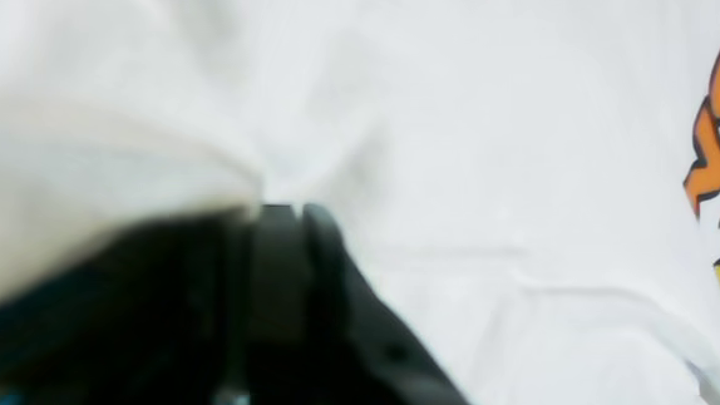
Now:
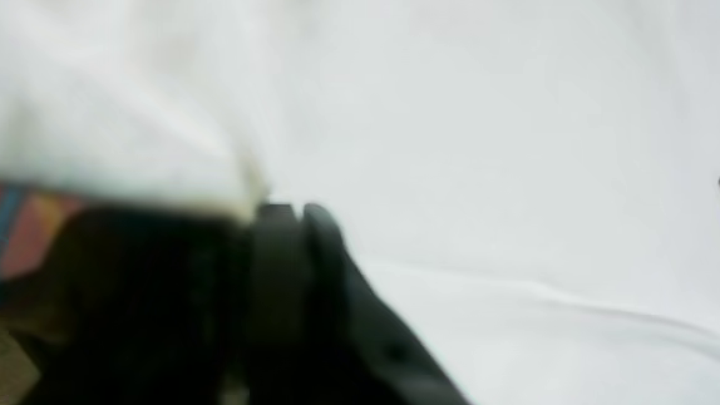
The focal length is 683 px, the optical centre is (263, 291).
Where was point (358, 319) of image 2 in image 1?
on the gripper
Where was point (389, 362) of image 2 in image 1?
on the gripper
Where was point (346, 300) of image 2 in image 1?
on the gripper
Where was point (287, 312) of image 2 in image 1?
on the gripper
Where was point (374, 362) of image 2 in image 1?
on the gripper
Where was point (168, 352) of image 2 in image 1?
on the gripper
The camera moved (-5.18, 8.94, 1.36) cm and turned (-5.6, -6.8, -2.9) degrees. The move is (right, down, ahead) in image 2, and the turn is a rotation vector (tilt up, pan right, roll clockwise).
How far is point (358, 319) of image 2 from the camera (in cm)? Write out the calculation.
Match in image 1: it moves with the camera, so can't triangulate
Estimated depth ≈ 9.0 cm
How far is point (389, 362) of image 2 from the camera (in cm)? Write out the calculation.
Match in image 1: it moves with the camera, so can't triangulate
Estimated depth ≈ 8.2 cm
